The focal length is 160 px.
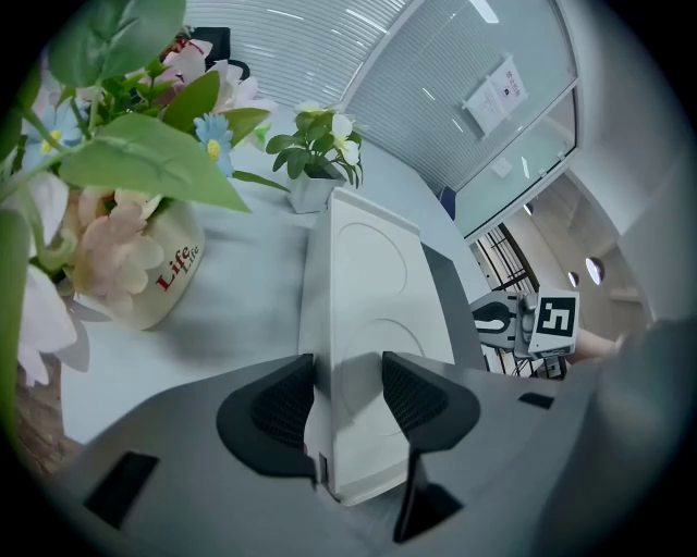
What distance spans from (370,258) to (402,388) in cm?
10.9

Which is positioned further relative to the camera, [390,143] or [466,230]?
[466,230]

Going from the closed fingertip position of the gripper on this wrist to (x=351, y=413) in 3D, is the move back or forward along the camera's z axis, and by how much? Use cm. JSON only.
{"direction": "back", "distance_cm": 3.2}

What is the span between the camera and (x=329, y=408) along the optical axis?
0.092 meters

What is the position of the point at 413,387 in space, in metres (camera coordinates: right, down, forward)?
(0.030, 0.051, 0.064)

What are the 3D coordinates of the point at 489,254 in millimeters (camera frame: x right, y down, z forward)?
(2538, -401, 2385)

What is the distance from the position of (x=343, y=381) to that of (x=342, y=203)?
164 mm

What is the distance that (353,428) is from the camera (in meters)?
0.076

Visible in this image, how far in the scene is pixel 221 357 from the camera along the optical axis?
10.9 centimetres

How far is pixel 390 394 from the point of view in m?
0.084

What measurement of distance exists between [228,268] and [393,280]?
16.4cm

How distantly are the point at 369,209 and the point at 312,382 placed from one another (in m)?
0.177

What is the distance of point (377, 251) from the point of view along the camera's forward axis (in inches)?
6.26

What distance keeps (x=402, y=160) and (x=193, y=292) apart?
1133 mm

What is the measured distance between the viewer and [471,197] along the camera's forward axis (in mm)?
1185

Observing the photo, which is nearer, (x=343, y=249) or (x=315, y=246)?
(x=343, y=249)

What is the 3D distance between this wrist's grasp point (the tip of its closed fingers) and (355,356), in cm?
0.6

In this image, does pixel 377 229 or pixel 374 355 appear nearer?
pixel 374 355

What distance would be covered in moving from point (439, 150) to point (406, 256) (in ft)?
3.642

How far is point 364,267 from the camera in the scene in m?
0.144

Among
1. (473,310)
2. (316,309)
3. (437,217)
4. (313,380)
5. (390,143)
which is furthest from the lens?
(390,143)

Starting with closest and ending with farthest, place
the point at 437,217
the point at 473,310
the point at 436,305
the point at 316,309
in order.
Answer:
the point at 316,309
the point at 436,305
the point at 473,310
the point at 437,217

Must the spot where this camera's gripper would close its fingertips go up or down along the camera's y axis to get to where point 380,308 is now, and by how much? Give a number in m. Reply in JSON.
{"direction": "up", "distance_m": 0.027}

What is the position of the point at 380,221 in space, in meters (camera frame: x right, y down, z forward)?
(0.040, -0.066, 0.190)

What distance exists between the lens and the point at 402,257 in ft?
0.580

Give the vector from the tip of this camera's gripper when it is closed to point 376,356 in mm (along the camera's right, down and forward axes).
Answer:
(13, 4, 0)

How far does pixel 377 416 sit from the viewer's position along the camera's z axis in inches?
3.32
